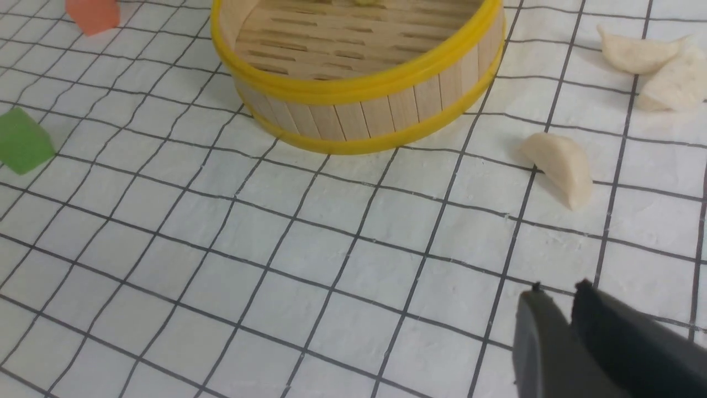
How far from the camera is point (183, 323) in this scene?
12.73 inches

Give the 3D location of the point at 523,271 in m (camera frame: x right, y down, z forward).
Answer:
(0.094, 0.037, 0.297)

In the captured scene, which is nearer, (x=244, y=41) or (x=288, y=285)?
(x=288, y=285)

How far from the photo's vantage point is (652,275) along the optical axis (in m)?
0.28

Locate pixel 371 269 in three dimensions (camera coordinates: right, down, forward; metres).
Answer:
(0.005, 0.039, 0.317)

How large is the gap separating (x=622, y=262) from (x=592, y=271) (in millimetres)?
17

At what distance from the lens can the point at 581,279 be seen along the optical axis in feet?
0.94

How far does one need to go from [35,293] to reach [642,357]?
15.65 inches

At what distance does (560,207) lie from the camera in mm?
315

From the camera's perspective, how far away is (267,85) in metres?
0.34

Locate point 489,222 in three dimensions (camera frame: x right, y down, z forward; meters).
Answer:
(0.080, 0.009, 0.319)

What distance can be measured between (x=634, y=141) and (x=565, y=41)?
0.355ft

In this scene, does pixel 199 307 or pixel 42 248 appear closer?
pixel 199 307

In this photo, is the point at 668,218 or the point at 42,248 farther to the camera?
the point at 42,248

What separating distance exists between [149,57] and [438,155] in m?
0.32

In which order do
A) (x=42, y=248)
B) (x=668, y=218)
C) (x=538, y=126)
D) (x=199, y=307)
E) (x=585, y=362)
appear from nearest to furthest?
(x=585, y=362)
(x=668, y=218)
(x=199, y=307)
(x=538, y=126)
(x=42, y=248)

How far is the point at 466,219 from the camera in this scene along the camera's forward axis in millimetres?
323

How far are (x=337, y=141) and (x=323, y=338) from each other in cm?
14.2

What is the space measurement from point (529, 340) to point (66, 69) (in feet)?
1.84

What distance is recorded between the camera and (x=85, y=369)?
0.32m

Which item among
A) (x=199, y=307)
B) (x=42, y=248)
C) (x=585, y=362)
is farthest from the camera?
(x=42, y=248)

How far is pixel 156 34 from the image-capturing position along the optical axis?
1.682ft

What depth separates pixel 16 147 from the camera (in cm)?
41.9
